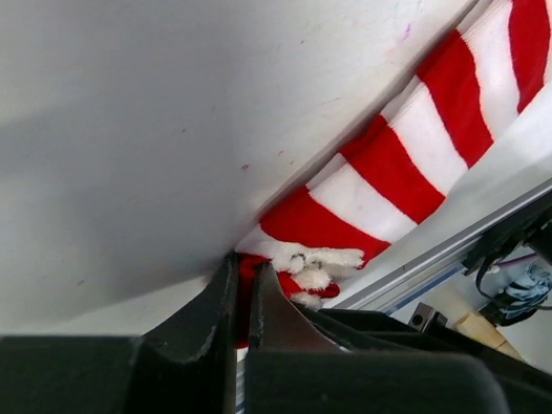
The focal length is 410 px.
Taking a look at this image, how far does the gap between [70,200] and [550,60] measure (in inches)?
6.51

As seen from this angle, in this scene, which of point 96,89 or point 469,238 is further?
point 469,238

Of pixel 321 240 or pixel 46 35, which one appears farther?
pixel 321 240

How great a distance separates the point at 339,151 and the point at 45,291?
0.098 metres

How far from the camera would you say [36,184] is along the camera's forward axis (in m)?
0.083

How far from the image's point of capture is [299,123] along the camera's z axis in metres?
0.117

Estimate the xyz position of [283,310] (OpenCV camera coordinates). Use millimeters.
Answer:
(2, 24, 95)

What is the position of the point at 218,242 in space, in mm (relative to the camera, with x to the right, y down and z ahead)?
(-19, 12, 137)

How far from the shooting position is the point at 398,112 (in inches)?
5.16

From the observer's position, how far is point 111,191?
3.78 inches

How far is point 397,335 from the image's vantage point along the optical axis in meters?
0.193

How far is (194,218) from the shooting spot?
121mm

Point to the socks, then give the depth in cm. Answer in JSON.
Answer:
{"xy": [395, 170], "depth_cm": 14.5}

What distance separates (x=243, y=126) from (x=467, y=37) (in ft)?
0.241

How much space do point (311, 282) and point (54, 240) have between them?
0.101 metres

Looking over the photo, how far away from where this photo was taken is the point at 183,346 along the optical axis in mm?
71

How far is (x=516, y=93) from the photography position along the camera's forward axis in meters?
0.151

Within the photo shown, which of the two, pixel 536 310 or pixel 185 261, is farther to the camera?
pixel 536 310
